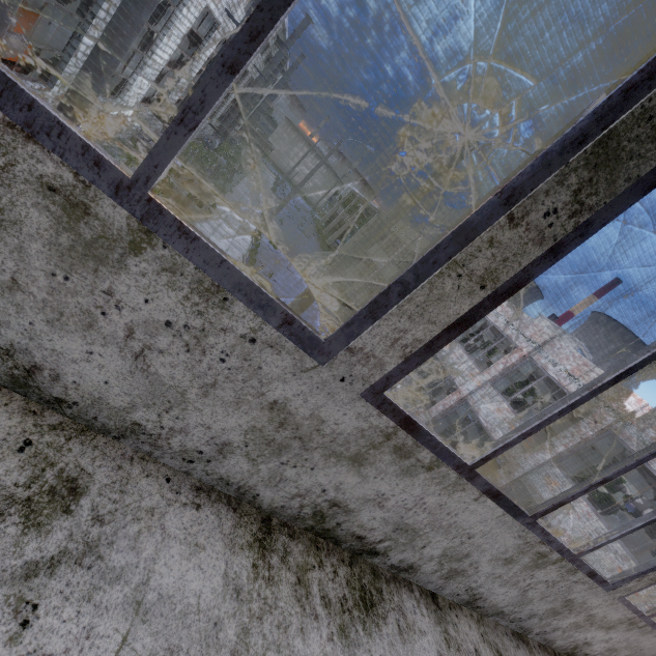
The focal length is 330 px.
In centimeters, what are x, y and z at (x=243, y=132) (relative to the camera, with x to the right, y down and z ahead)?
(-1041, -2403, 4078)

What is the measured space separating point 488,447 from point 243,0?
22.7m

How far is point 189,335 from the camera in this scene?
1.11 meters

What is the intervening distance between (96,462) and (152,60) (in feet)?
57.8

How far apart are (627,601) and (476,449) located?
2521cm

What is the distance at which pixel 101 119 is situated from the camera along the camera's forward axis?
13.3m

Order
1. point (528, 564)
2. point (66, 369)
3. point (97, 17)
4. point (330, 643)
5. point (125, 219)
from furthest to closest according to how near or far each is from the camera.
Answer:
point (97, 17), point (528, 564), point (330, 643), point (66, 369), point (125, 219)

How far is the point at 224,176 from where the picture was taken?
25.8 m

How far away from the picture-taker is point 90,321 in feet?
3.46

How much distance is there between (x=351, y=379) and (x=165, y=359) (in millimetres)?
672

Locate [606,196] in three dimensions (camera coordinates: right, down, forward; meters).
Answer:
(0.86, -0.40, 1.02)

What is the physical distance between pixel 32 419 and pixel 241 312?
82 cm

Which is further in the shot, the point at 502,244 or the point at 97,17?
the point at 97,17

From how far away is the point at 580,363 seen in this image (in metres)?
13.5

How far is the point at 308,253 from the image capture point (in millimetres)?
32928

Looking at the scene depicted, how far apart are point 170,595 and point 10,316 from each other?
103cm

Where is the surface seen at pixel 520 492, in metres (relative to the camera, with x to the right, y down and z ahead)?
(12.41, 10.61, 21.27)

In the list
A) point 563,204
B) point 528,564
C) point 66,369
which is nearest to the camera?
point 563,204

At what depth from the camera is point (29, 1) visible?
11397 mm

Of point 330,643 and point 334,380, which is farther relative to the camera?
point 330,643

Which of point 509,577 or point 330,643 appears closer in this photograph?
point 330,643

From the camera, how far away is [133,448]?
134 cm

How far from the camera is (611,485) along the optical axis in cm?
3535
